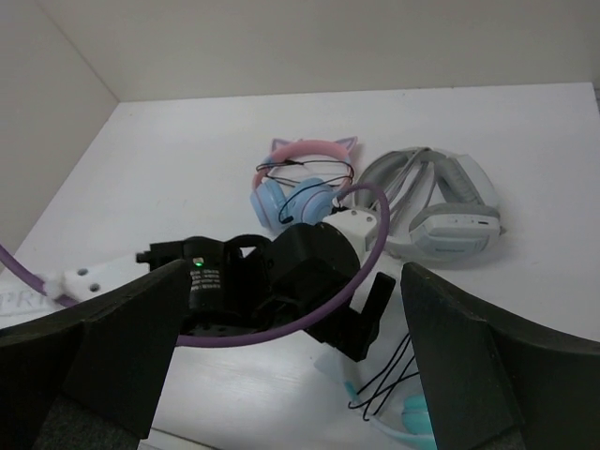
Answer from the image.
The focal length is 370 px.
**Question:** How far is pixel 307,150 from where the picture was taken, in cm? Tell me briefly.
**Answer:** About 70.3 cm from the camera.

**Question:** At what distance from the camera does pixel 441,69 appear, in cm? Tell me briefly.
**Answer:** 69.9 cm from the camera.

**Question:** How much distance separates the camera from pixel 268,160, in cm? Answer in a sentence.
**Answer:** I'd estimate 69.4 cm.

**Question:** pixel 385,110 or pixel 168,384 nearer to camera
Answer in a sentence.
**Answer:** I'd say pixel 168,384.

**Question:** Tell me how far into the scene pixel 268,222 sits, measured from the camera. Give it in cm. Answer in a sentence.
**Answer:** It's 60.2 cm away.

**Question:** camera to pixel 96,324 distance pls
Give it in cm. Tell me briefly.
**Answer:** Looks like 8.5 cm.

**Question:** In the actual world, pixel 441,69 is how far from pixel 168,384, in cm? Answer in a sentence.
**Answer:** The distance is about 72.2 cm.

